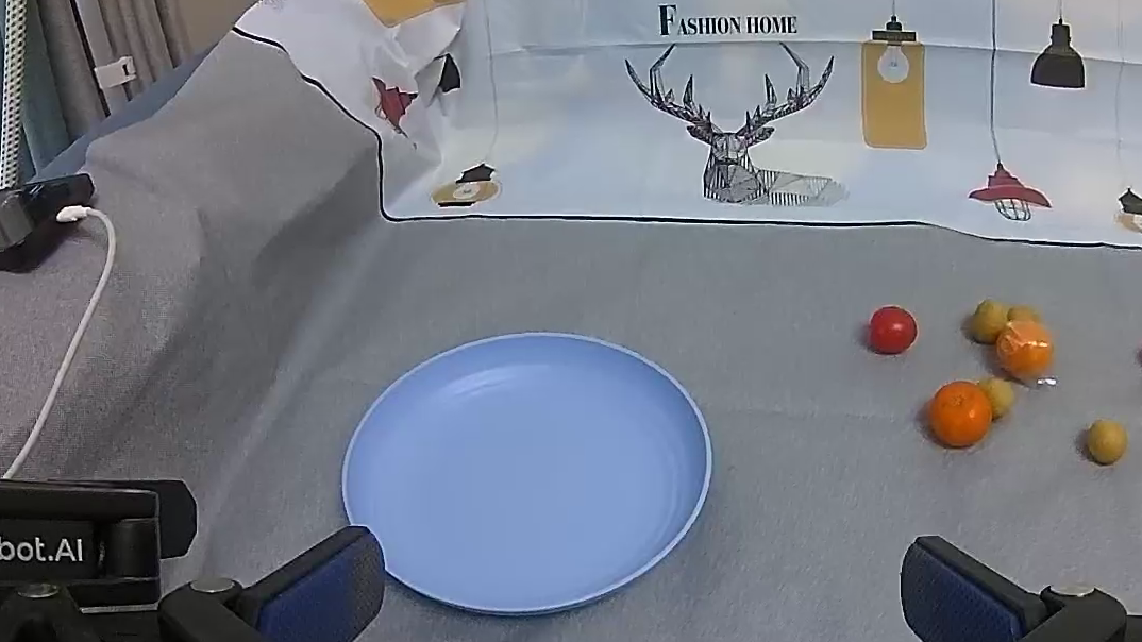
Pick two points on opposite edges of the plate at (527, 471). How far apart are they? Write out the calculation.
Real size ≈ 19.8 cm
Edge pixels: (341, 474), (712, 474)
Size in the image = 712 − 341 = 371 px
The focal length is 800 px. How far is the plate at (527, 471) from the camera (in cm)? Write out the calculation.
Distance from the camera = focal length × real size / size in the image = 800 × 19.8 / 371 = 42.7 cm
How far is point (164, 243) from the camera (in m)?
0.39
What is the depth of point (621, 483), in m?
0.42
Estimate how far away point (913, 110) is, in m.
0.69
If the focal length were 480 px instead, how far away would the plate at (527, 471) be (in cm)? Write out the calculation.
Distance from the camera = focal length × real size / size in the image = 480 × 19.8 / 371 = 25.6 cm
